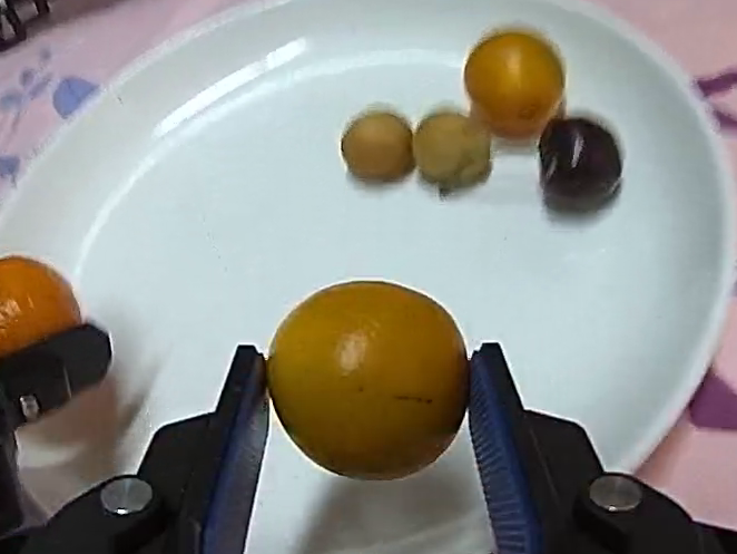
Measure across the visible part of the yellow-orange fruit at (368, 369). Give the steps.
Actual span ~ 3.4 cm
Edges: (368, 281), (368, 479)
Apparent span = 479 - 281 = 198 px
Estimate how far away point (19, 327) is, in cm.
16.6
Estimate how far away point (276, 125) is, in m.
0.28
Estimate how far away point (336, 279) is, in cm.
22.3
